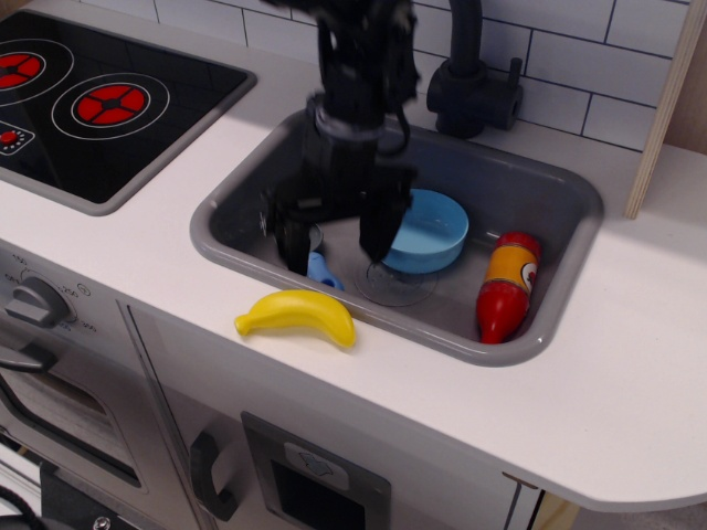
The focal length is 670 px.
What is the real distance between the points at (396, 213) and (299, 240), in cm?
6.7
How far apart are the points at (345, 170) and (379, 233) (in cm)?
6.5
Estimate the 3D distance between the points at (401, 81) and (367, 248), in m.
0.136
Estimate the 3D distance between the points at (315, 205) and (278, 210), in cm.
2.5
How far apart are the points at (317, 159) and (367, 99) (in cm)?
6.1
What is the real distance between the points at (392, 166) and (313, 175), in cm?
5.5
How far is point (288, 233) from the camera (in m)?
0.408
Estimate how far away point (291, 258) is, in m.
0.423
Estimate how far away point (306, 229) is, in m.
0.410
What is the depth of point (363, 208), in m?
0.433
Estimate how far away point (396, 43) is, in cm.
33.9
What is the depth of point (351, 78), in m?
0.360
